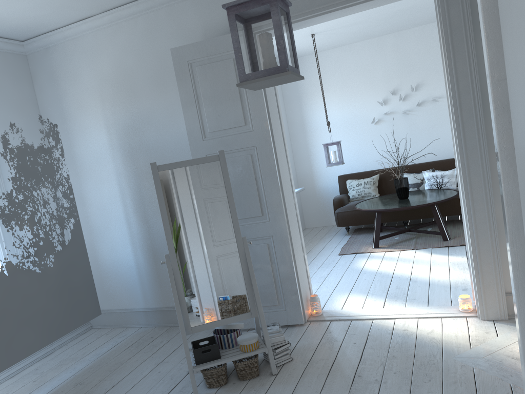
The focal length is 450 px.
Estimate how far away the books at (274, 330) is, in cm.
313.8
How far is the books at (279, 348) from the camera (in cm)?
314.7
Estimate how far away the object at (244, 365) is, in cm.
307.4
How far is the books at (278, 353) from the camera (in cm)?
315.6
